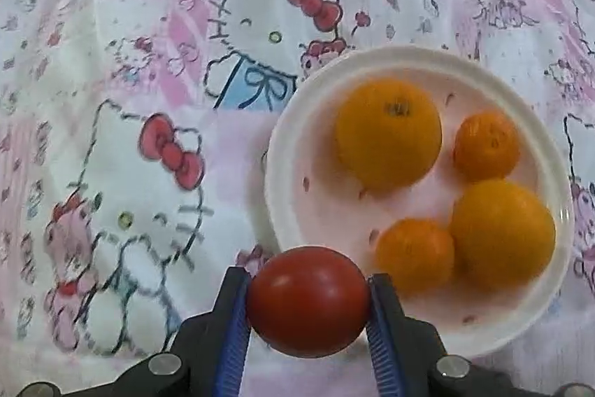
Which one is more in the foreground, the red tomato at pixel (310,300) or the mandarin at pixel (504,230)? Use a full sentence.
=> Between the red tomato at pixel (310,300) and the mandarin at pixel (504,230), the one more in the foreground is the red tomato.
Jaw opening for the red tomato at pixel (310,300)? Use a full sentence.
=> The width of the red tomato at pixel (310,300) is 31mm.
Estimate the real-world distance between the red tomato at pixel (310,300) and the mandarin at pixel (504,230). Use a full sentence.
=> Measured point to point, the red tomato at pixel (310,300) and the mandarin at pixel (504,230) are 145mm apart.
